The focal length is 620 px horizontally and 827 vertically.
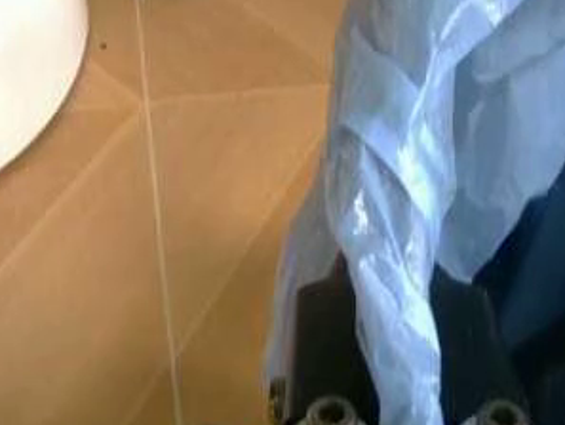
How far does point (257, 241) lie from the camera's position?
513mm

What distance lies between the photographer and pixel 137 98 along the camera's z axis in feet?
1.862

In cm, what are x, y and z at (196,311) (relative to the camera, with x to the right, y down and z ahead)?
(-6.4, 5.8, 47.8)

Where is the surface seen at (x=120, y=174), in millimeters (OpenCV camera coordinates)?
(-133, -23, 528)

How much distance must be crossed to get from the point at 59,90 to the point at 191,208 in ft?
0.438

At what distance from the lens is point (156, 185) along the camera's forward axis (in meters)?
0.527

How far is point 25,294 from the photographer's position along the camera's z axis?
469mm

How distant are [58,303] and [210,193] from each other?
0.138 metres

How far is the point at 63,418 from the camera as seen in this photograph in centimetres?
42.9

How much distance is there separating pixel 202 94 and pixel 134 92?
6.1 centimetres

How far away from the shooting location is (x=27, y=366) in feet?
1.456

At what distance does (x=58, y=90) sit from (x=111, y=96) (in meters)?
0.047

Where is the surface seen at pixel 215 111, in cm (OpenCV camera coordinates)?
(-5.8, -6.8, 57.1)

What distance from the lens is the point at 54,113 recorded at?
54.8cm

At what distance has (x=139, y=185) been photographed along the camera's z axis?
525mm

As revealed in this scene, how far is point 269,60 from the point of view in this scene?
1.998ft
